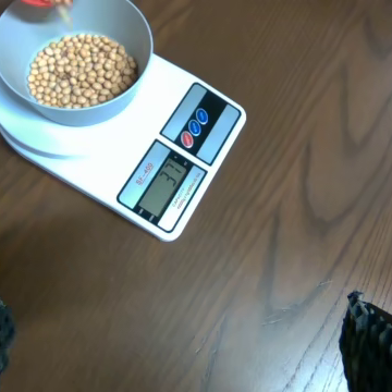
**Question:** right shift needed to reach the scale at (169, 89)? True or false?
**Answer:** false

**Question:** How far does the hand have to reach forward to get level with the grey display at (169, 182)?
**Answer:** 214 millimeters

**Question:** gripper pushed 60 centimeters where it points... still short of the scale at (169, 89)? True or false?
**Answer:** false

